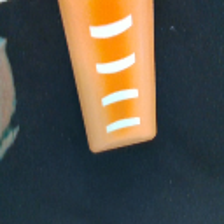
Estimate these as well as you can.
Please report the distance between the lens and the spot at (203, 84). [cm] Leave out the unit.
Answer: 12.7
How far from the camera would you say the spot at (200, 62) is (cm)? Leave out the unit.
Answer: 12.1
What's the camera depth reading for the spot at (42, 28) (cm)? Leave out the unit.
Answer: 11.7
